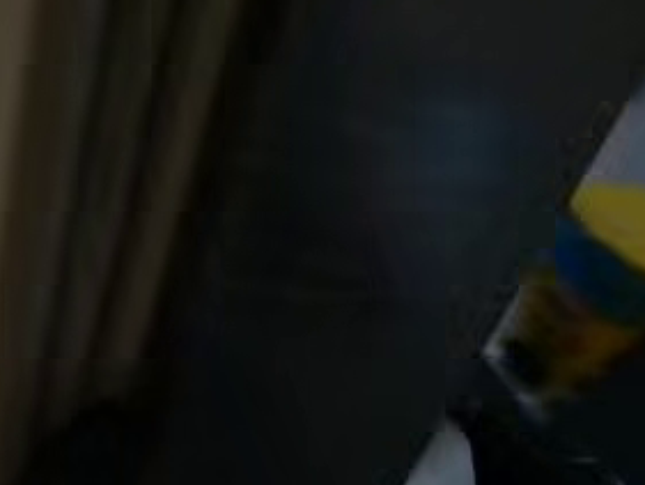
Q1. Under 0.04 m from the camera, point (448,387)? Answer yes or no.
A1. No

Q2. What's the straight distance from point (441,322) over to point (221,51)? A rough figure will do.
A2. 0.04 m

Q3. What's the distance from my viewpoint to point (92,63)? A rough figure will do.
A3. 0.08 m

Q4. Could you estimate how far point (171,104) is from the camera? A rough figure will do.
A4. 0.08 m

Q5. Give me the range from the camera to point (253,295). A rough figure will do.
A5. 0.09 m

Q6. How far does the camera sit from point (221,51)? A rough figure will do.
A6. 0.08 m

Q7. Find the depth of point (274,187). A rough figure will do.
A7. 0.08 m

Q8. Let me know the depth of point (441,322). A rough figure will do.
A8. 0.10 m

